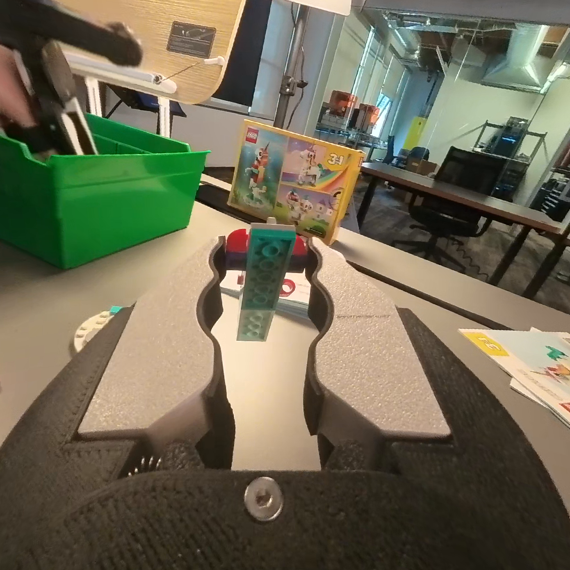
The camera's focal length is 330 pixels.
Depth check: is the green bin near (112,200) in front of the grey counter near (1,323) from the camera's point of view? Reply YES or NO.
NO.

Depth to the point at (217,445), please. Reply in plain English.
Seen from the camera, the point at (217,445) lies at a depth of 180 millimeters.

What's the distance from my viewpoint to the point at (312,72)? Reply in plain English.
From the viewpoint of this photo, the point at (312,72) is 4787 millimeters away.

